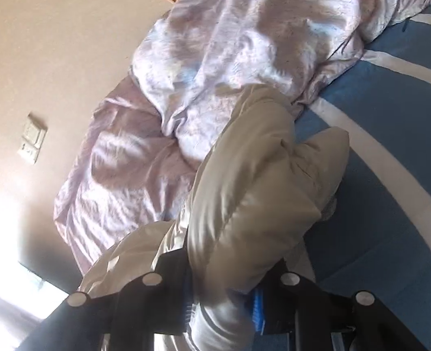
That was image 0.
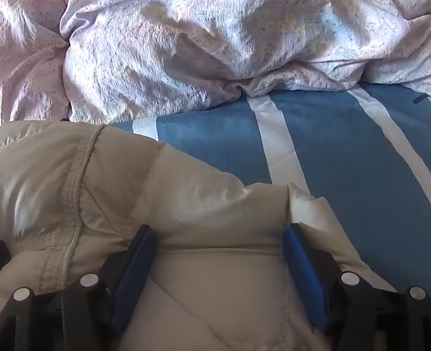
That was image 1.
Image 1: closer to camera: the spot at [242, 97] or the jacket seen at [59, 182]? the jacket seen at [59, 182]
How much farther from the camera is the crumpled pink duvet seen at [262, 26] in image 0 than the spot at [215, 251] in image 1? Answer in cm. 20.0 centimeters
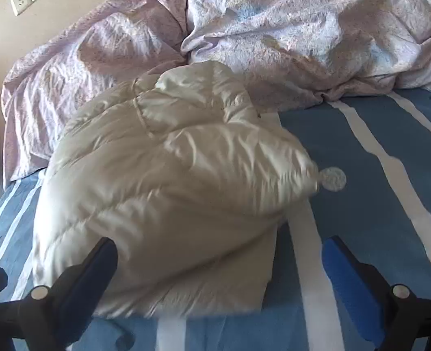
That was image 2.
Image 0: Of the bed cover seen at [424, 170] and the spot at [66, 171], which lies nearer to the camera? the bed cover seen at [424, 170]
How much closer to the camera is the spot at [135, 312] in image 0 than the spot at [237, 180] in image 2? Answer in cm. 10.9 centimeters
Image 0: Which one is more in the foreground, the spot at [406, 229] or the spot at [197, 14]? the spot at [406, 229]
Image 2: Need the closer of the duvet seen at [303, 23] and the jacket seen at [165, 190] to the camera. the jacket
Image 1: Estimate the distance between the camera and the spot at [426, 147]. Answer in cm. about 19.0 centimeters
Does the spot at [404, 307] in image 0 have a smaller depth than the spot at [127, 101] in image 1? yes
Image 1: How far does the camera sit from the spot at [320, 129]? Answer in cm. about 23.0 centimeters
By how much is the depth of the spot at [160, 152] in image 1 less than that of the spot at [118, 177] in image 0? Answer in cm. 39.0 centimeters
